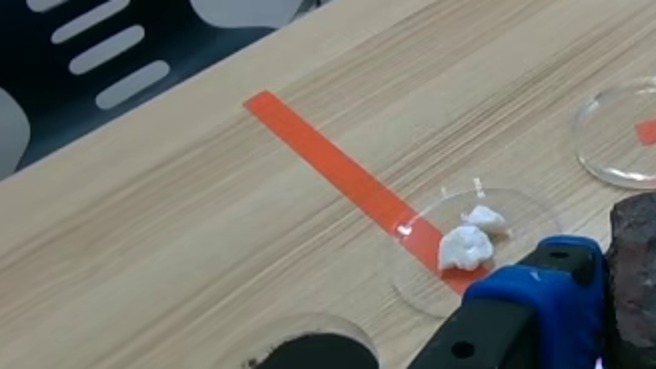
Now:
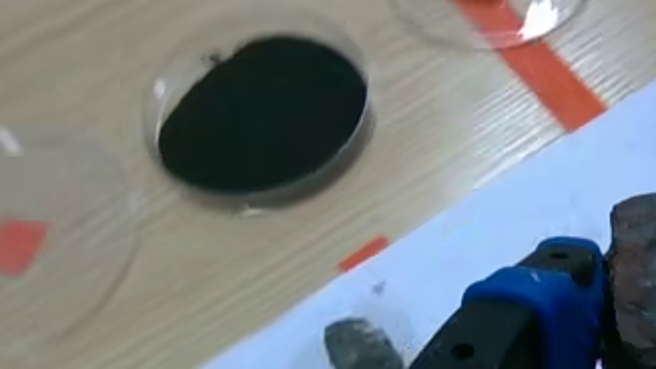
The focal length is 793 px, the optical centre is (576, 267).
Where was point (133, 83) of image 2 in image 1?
out of view
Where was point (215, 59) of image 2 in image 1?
[253, 363]
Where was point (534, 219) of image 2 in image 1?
out of view
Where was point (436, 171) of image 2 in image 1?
out of view
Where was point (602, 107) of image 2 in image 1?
hidden
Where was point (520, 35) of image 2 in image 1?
hidden
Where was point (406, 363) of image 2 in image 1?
out of view
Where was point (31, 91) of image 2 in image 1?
out of view
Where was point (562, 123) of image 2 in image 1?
out of view
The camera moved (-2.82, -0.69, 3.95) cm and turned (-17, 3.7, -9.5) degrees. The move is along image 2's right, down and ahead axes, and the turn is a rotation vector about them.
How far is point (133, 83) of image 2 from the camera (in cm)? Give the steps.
Match in image 1: out of view, so can't triangulate
Estimated depth: about 31.4 cm
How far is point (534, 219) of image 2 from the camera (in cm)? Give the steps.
Match in image 1: out of view, so can't triangulate
Estimated depth: about 29.2 cm
